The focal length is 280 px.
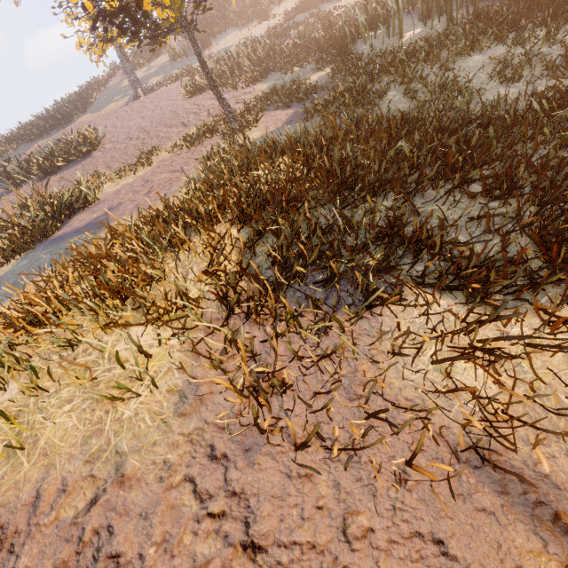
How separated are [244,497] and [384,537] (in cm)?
89

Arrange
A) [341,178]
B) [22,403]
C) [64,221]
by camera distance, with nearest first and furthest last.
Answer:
[22,403]
[341,178]
[64,221]

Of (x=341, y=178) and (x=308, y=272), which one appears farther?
(x=341, y=178)

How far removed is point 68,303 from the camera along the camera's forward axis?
3379 millimetres

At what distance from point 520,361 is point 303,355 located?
176 cm

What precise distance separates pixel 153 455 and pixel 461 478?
7.12ft

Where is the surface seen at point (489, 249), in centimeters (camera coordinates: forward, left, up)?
(306, -222, 37)

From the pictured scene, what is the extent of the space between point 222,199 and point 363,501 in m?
3.89

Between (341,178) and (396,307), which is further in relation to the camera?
(341,178)

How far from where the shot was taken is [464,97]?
17.9 feet

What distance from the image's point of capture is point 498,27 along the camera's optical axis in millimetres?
6523

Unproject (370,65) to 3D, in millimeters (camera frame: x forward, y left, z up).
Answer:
(7918, -2413, 6099)

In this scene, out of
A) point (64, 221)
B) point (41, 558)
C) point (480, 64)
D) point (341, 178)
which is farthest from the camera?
point (64, 221)

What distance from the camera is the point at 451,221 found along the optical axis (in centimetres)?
340

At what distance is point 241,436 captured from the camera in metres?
2.15

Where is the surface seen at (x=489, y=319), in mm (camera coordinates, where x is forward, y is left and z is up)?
(2189, -1584, -270)

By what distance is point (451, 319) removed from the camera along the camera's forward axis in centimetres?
257

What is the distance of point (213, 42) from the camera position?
2450cm

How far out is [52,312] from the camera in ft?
10.4

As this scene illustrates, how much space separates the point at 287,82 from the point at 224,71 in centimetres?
900

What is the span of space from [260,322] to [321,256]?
992 millimetres

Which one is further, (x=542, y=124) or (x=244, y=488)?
(x=542, y=124)

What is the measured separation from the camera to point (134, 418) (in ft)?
7.66
